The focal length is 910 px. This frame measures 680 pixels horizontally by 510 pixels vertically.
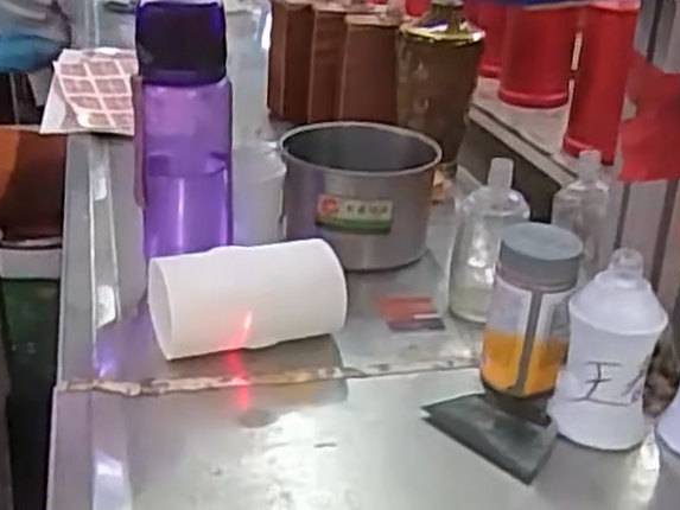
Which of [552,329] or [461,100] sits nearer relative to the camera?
[552,329]

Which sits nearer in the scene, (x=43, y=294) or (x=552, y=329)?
(x=552, y=329)

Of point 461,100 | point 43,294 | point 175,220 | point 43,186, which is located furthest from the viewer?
point 43,294

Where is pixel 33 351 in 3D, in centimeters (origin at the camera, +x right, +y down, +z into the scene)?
(-67.9, 21.5, 198.7)

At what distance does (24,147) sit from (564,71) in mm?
907

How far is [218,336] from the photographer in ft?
2.06

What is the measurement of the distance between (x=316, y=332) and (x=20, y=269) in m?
1.67

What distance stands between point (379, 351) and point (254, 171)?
18.0 cm

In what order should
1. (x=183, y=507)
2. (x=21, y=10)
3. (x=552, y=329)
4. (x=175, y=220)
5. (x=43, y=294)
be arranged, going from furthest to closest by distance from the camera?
1. (x=21, y=10)
2. (x=43, y=294)
3. (x=175, y=220)
4. (x=552, y=329)
5. (x=183, y=507)

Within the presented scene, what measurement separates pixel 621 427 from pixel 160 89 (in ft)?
1.30

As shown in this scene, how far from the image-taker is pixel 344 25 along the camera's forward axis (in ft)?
3.40

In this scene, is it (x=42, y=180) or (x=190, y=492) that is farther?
(x=42, y=180)

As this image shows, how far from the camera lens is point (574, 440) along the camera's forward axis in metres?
0.57

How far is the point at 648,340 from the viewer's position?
54.4 centimetres

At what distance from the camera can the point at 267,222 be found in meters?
0.78

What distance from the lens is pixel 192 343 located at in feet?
2.06

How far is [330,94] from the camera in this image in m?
1.10

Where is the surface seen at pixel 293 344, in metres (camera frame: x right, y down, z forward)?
(-0.034, 0.065, 0.662)

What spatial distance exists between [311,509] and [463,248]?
0.949 ft

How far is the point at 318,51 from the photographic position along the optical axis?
1.09 metres

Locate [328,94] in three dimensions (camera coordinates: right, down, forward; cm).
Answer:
(-1.4, -19.5, 110.1)

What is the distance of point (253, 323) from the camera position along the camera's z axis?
0.64 metres

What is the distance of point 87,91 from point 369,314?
61.4cm
